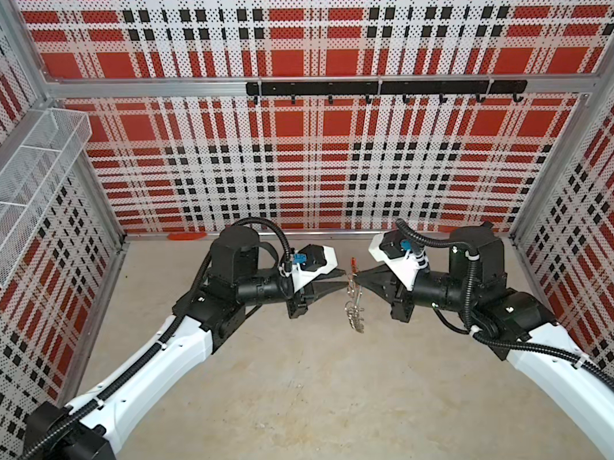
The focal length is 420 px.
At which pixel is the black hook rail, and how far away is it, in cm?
(368, 89), 91.1 cm
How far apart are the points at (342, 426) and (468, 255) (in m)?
0.50
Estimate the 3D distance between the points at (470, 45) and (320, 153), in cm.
40.8
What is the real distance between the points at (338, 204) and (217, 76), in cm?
49.4
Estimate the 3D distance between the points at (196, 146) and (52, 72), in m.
0.33
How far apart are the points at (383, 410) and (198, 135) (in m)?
0.78
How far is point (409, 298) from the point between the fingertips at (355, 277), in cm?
10.5
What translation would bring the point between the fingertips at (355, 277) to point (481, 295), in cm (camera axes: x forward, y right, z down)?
-14.4, 14.9, 2.3
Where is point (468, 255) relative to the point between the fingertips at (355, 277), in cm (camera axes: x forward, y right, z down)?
-16.6, 12.4, -3.0
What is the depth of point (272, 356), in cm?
99.1
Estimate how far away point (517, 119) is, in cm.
100.6
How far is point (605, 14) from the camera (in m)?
0.83
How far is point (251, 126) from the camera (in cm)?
102.6
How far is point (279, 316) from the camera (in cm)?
69.6
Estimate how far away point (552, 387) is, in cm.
49.5
